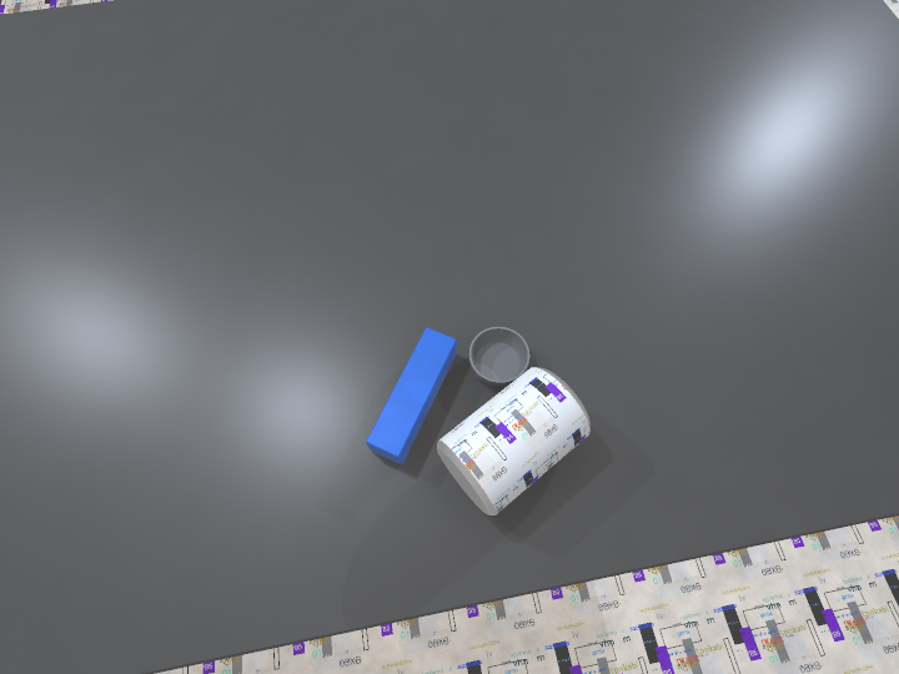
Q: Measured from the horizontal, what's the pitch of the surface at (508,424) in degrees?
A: 10°
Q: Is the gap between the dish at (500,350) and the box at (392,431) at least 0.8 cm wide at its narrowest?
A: Yep
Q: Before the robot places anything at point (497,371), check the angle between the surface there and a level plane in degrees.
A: 0°
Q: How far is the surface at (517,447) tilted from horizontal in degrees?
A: 18°
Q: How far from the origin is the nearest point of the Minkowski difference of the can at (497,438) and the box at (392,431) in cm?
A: 2.4 cm
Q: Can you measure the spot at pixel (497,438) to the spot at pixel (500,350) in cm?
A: 12.6 cm
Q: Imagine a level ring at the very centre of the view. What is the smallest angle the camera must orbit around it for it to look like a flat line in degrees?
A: 66°
